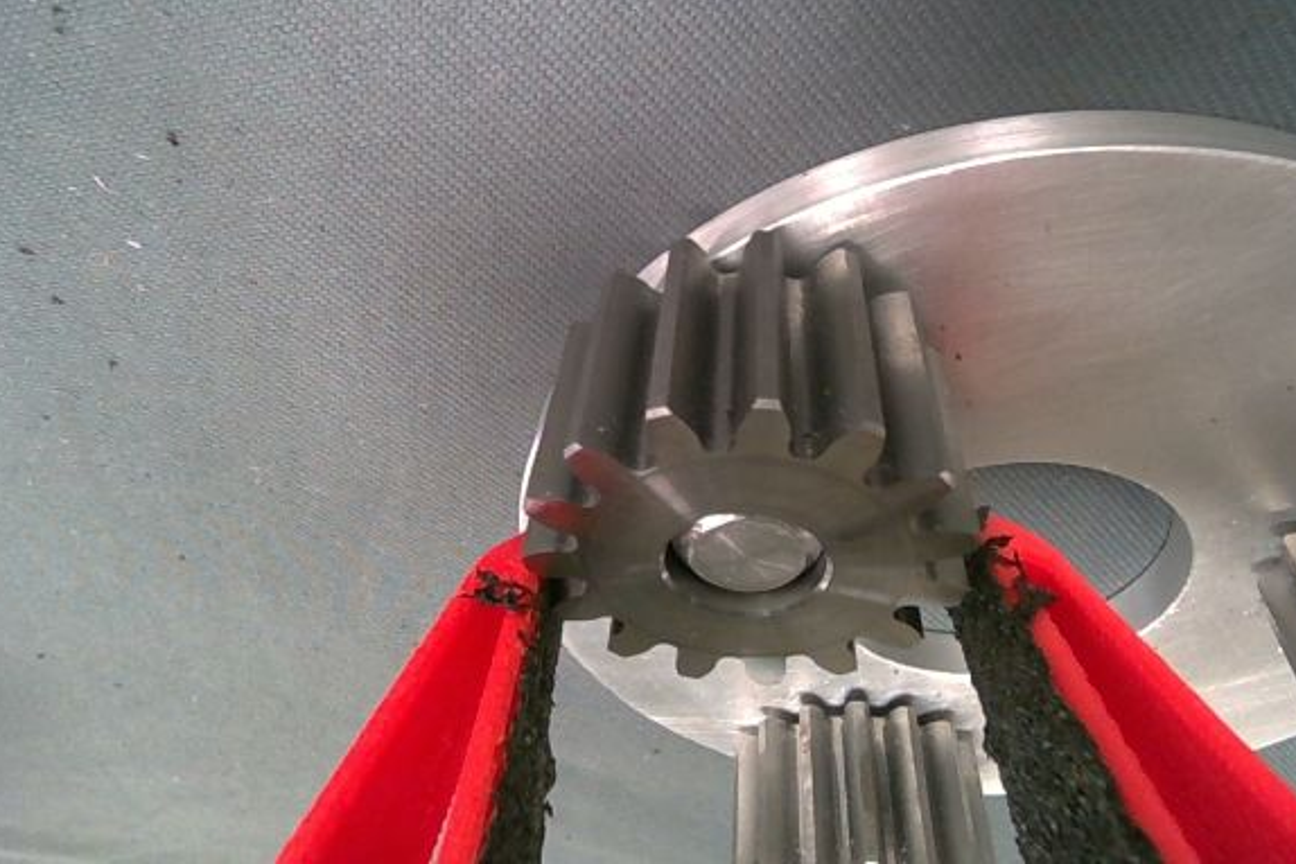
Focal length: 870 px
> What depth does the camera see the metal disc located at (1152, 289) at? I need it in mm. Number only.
91
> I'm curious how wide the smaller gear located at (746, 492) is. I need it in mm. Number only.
38
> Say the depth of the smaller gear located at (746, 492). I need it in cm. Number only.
7.8
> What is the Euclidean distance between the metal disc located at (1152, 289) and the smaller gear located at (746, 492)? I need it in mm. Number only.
50
